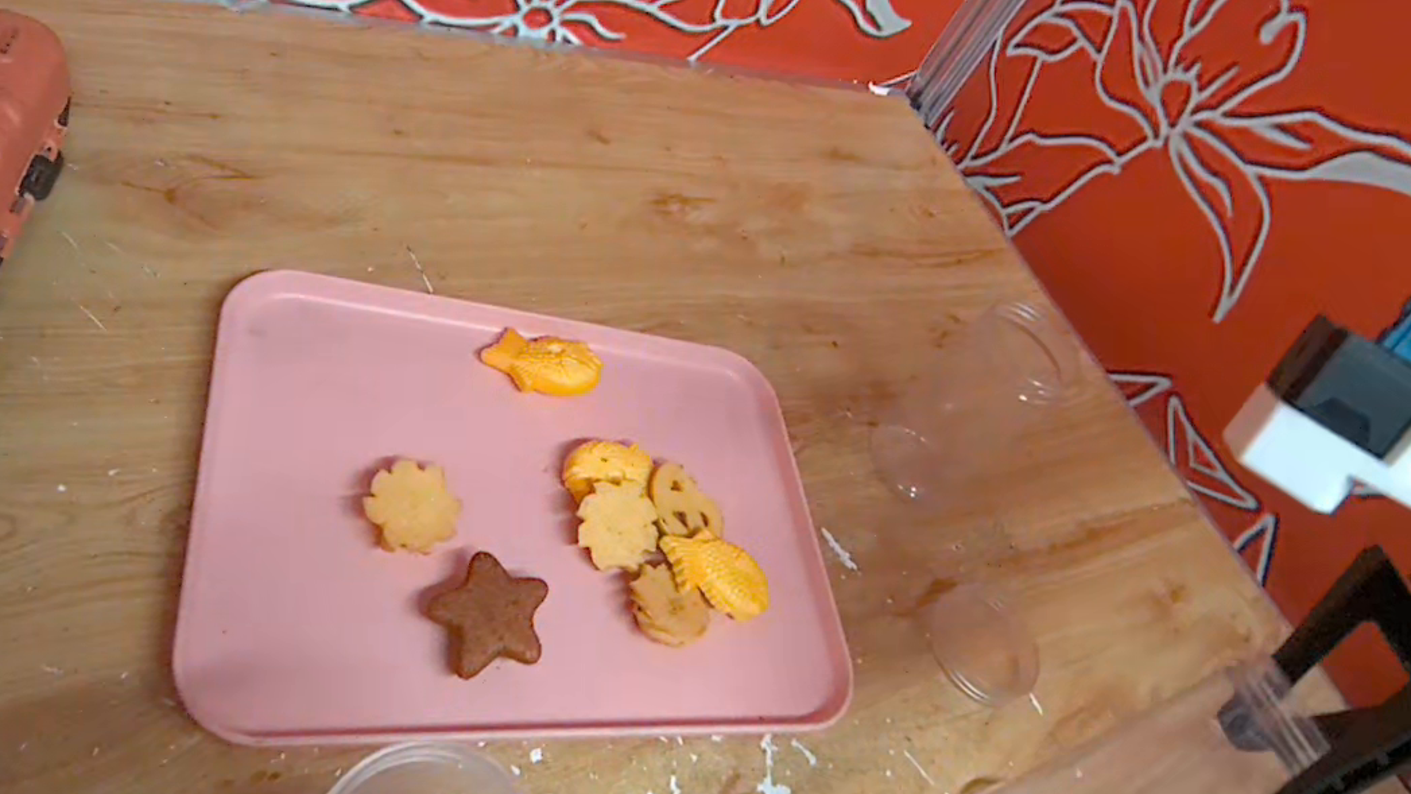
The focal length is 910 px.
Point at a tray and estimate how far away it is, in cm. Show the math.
Pixel: (347, 380)
Edges: (193, 508), (803, 498)
Size in pixels = √((803 − 193)² + (508 − 498)²) = 610 px
Real size ≈ 31.3 cm
Depth = focal length × real size ÷ size in pixels = 910 × 31.3 ÷ 610 = 46.7 cm
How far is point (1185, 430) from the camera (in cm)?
81.0
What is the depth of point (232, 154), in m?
0.491
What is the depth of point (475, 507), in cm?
43.1
